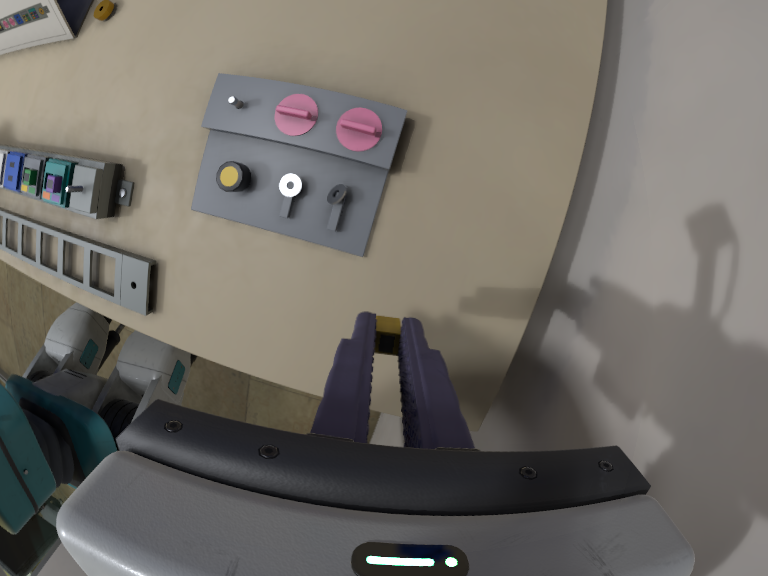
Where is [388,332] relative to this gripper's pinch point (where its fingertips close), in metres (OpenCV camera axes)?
(0.001, -0.002, -0.009)

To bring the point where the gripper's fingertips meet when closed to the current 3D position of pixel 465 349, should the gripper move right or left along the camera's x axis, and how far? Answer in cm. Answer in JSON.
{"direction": "right", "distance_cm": 7.1}

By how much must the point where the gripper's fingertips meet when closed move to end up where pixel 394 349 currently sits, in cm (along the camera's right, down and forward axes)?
(0.4, 0.9, -0.7)

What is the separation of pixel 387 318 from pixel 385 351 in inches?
1.09

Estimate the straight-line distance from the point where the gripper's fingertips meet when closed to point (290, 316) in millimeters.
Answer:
118

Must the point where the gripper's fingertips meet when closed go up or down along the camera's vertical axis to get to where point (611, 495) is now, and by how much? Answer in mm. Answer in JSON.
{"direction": "down", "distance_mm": 21}

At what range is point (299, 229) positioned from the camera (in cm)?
26.8

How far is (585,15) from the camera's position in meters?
0.22

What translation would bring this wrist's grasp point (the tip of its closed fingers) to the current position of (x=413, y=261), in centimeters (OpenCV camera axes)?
(2.2, -4.9, 7.3)

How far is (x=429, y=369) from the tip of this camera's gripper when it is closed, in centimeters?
7.1

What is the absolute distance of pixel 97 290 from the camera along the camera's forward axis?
0.887ft

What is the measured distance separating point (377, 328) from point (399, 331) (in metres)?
0.01

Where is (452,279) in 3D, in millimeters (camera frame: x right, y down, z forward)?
(57, -7, 283)

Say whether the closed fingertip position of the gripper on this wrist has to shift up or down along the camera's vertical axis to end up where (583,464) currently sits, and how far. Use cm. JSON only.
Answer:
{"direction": "down", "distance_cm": 1.7}

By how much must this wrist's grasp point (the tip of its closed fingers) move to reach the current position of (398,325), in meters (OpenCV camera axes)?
(0.007, -0.004, 0.004)

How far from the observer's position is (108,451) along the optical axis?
0.37m

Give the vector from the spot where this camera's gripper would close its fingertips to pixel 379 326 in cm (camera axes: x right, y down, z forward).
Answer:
(-0.5, -0.4, -0.2)

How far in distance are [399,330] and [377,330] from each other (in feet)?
0.04

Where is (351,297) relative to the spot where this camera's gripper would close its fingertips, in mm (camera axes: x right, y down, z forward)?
(-29, -19, 80)

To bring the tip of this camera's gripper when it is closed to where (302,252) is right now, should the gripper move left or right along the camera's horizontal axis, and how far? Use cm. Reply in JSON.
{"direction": "left", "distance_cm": 6.9}
